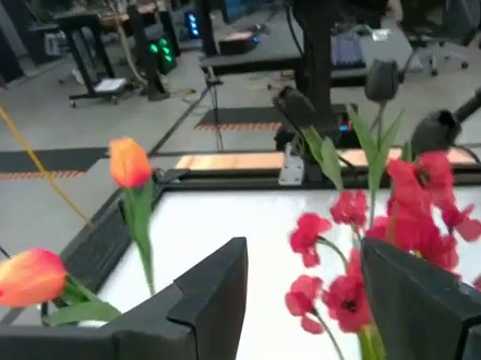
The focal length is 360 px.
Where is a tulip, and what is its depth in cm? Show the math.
Pixel: (25, 282)
Opposite edges: (18, 254), (34, 303)
Size in the image = sqrt((34 - 18)^2 + (303 - 254)^2) = 52 px
Real size ≈ 3.4 cm
Distance from the camera = focal length * real size / size in the image = 360 * 3.4 / 52 = 23.5 cm
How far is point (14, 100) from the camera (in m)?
4.66
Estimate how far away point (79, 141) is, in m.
3.33
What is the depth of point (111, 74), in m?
4.34
